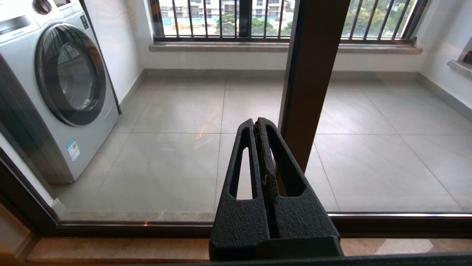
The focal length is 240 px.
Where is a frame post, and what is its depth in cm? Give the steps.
Position in the image: (313, 74)
Edge pixels: (285, 75), (327, 86)
Size in pixels = sqrt((327 - 285)^2 + (86 - 75)^2) = 43 px
Real size: about 10.3 cm
Depth = focal length * real size / size in pixels = 240 * 10.3 / 43 = 57.5 cm
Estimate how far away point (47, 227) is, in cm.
103.6
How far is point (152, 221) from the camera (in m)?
1.06
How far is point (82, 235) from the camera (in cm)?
102.2
